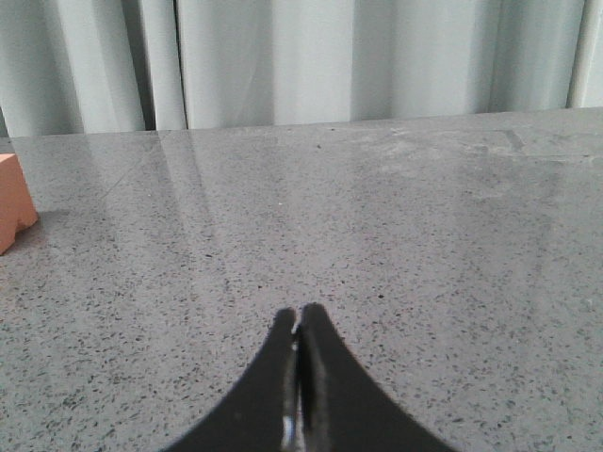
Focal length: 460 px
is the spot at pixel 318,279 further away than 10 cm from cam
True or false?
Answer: true
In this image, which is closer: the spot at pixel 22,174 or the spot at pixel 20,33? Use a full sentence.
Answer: Out of the spot at pixel 22,174 and the spot at pixel 20,33, closest to the camera is the spot at pixel 22,174.
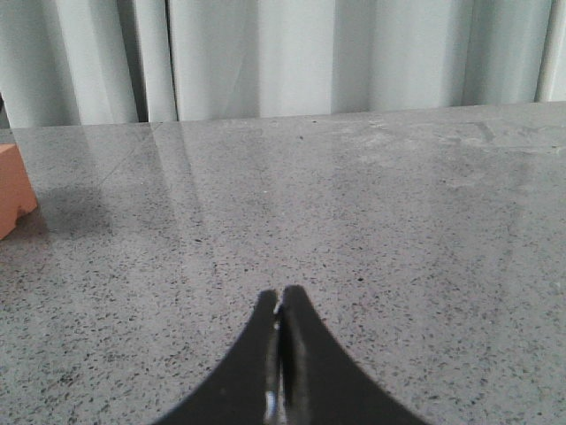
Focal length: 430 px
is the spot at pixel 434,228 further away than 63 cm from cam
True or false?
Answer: false
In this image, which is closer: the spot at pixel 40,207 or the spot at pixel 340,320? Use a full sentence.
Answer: Out of the spot at pixel 40,207 and the spot at pixel 340,320, closest to the camera is the spot at pixel 340,320.
